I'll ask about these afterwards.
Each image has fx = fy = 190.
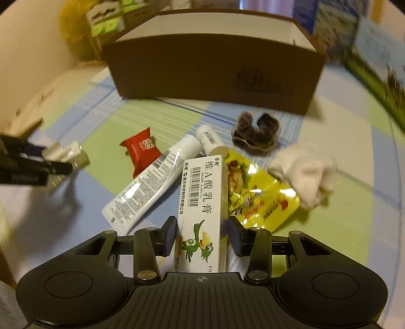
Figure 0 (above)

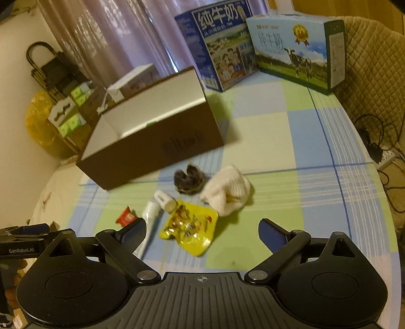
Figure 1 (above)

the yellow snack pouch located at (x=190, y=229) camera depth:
29.6 cm
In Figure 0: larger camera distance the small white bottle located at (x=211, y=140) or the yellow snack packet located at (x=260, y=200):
the small white bottle
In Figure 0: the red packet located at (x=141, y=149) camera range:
21.7 cm
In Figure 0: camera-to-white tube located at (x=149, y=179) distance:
20.8 cm
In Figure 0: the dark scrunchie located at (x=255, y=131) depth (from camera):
21.7 cm
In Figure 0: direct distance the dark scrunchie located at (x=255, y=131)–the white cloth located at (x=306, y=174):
8.3 cm
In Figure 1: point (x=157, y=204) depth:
34.9 cm
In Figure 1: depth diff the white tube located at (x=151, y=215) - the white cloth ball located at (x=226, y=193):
5.1 cm
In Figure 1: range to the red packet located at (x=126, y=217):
34.7 cm
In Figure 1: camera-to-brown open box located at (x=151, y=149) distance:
38.4 cm
